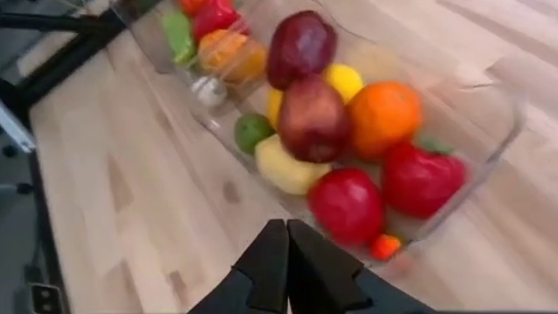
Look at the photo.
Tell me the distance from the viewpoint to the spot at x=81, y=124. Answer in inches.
24.5 inches
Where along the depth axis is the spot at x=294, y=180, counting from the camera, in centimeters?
37.1 centimeters
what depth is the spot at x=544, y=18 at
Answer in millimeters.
411 millimeters
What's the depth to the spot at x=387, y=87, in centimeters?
35.1 centimeters
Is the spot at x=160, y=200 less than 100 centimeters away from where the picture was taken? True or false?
true
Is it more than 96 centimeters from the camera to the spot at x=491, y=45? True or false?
false
